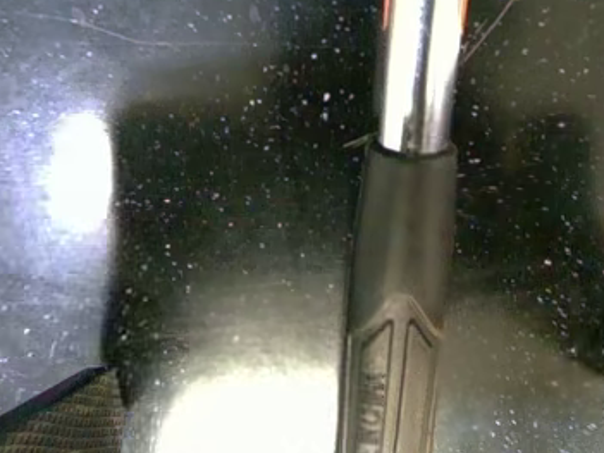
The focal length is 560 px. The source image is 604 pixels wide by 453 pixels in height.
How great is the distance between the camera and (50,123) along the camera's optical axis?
0.324 feet

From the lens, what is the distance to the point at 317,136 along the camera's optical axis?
0.094 meters

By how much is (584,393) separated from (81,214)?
10.0cm

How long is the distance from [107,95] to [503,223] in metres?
0.070

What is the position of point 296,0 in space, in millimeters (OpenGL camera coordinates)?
(-1, 35, -87)

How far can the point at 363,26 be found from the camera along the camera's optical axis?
0.285 feet

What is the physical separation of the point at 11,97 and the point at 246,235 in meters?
0.044

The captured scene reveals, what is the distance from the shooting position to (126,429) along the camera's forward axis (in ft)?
0.397

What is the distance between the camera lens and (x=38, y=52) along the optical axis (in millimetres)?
95

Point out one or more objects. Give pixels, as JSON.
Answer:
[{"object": "hammer", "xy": [408, 147]}]

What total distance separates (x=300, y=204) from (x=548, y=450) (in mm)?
72

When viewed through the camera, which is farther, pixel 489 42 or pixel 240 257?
pixel 240 257

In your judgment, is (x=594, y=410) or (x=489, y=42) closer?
(x=489, y=42)

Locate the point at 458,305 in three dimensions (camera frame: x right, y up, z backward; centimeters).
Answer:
(2.9, -1.5, -10.1)

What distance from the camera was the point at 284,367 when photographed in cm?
11.2

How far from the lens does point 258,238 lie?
102 mm

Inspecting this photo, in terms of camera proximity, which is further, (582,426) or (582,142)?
(582,426)

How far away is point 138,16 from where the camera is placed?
9.1 centimetres
